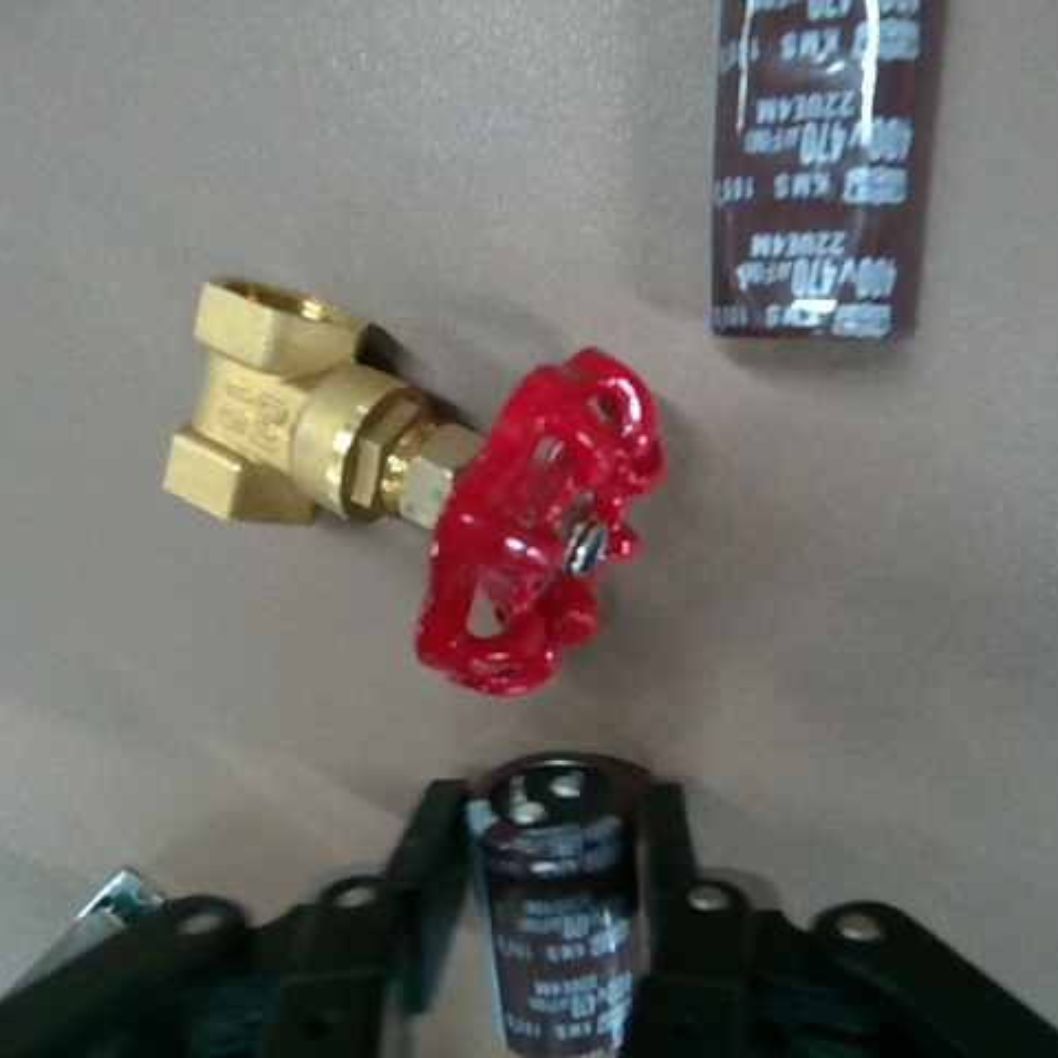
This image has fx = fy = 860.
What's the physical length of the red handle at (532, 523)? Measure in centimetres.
4.8 centimeters
